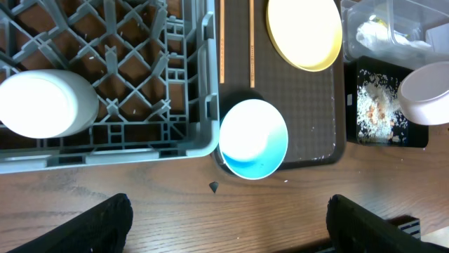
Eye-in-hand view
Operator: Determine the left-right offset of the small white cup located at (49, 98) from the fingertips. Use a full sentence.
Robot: In the left-right direction, the small white cup located at (49, 98) is displaced from the claw by 15.0 centimeters to the left.
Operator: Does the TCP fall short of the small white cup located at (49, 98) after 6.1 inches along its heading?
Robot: No
